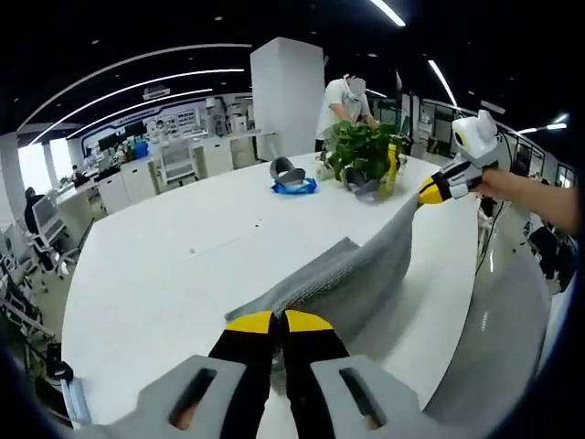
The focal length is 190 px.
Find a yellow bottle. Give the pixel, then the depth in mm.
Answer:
(391, 168), 656 mm

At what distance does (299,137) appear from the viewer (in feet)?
10.498

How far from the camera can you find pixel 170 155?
2.129 meters

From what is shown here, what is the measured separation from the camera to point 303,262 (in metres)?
0.430

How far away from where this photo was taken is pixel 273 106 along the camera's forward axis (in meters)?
3.029

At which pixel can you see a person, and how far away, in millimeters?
(346, 102), 1363 millimeters

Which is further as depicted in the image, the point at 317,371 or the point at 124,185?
the point at 124,185

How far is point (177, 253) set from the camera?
462 mm

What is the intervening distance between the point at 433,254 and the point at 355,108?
1.473 metres

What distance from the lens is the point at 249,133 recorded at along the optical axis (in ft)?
9.382

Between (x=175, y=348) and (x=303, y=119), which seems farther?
(x=303, y=119)

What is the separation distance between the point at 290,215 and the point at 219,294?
33.8cm

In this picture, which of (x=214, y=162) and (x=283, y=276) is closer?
(x=283, y=276)

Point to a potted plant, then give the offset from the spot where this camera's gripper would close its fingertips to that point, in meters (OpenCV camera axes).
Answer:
(358, 151), offset (0.288, -0.330, 0.559)

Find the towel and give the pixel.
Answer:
(352, 270)

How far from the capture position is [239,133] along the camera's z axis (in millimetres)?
2969

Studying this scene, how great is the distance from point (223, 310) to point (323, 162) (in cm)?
71.6

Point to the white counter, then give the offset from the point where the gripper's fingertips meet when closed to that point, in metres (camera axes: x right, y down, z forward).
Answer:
[164,275], offset (-0.291, 0.078, 0.268)

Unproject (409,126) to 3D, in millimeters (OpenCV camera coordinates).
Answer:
(1263, -986, 1508)

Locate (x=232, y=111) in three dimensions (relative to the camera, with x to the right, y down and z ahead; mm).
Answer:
(-1746, -3668, 5441)

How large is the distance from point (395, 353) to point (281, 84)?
358.5 cm

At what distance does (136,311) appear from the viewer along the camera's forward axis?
29.4cm
